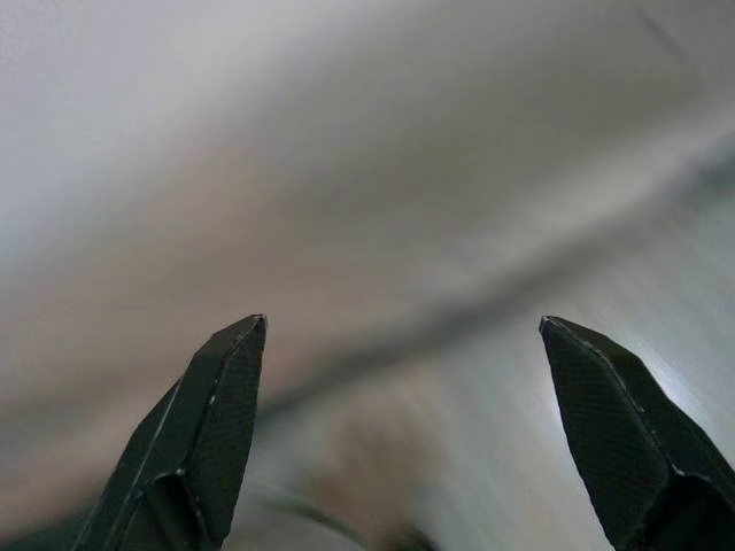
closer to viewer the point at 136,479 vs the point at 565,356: The point at 136,479.
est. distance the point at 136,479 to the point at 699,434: 8.5 cm.
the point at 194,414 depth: 7.5 cm.
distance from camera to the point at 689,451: 6.8 cm.
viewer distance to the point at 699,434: 7.1 cm.
